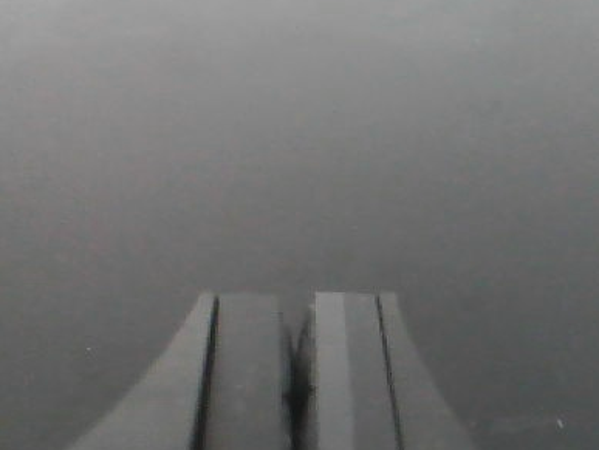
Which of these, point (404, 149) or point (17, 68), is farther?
point (17, 68)

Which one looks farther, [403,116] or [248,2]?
[248,2]

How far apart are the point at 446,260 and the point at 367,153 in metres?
0.083

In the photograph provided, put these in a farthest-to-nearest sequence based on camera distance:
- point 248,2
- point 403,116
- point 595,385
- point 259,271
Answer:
1. point 248,2
2. point 403,116
3. point 259,271
4. point 595,385

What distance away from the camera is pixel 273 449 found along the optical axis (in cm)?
8.5

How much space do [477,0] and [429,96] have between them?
4.86 inches

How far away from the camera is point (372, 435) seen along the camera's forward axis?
8.5 centimetres

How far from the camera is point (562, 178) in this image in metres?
0.352

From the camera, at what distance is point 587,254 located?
315 mm

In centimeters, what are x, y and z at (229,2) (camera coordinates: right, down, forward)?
(-5.0, -15.9, 53.3)

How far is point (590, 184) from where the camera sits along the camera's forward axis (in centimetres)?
34.8

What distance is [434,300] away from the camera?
0.995 feet

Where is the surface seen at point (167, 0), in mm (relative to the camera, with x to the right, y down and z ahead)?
(-96, -163, 543)

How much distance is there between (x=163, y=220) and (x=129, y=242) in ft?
0.062

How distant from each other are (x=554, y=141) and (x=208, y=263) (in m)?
0.180

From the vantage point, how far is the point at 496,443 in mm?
254

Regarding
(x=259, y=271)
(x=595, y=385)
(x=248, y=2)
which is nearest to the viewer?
(x=595, y=385)

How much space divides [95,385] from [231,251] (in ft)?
0.262

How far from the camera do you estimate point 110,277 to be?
0.325 metres

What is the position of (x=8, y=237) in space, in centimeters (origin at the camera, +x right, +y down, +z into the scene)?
(-13.1, 0.5, 34.9)

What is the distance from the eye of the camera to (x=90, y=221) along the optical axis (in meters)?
0.354

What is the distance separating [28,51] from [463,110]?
0.283 metres
